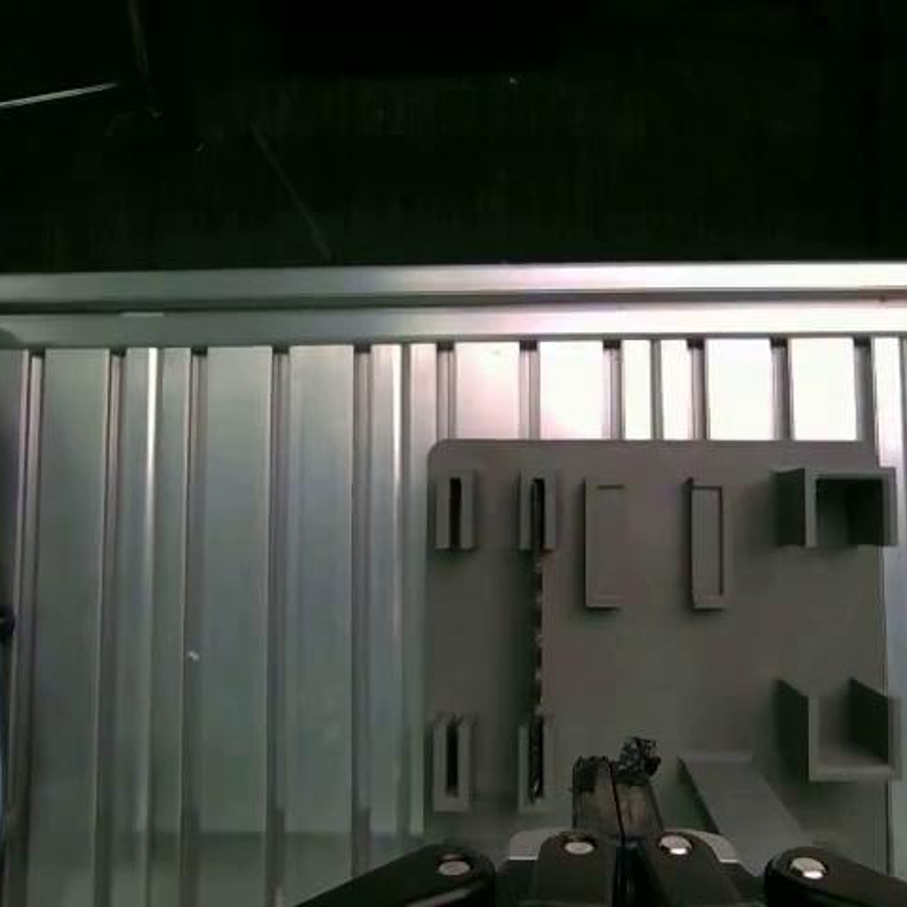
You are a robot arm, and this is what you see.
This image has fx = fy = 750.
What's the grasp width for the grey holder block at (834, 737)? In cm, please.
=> About 5.1 cm.
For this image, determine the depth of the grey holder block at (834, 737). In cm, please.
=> About 33.0 cm.
